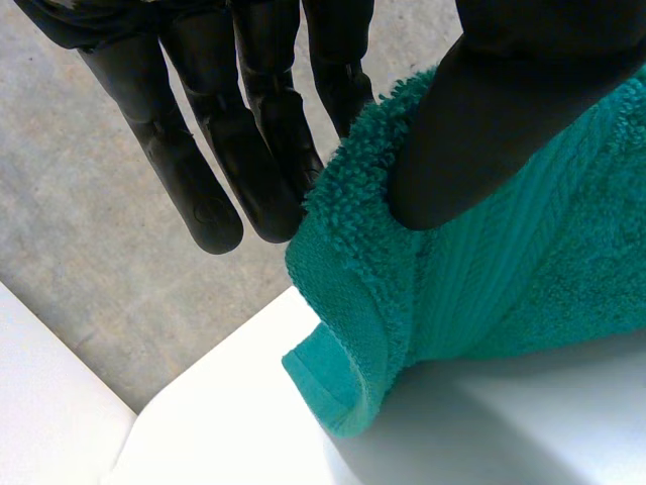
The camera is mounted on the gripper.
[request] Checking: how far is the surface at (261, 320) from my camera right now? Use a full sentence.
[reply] From the lens, the surface at (261, 320) is about 59.9 cm away.
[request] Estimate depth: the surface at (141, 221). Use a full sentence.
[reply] Measured from the camera, the surface at (141, 221) is 59.7 cm away.
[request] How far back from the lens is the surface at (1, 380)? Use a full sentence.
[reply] The camera sees the surface at (1, 380) at a depth of 44.0 cm.
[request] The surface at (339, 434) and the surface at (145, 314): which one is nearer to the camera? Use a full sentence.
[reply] For the surface at (339, 434) versus the surface at (145, 314), closer to the camera is the surface at (339, 434).
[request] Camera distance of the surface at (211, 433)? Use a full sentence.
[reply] The surface at (211, 433) is at a depth of 38.7 cm.
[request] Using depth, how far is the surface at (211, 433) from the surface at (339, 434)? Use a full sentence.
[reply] The distance of the surface at (211, 433) from the surface at (339, 434) is about 19.1 cm.
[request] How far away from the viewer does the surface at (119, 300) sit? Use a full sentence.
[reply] The camera is separated from the surface at (119, 300) by 60.3 cm.
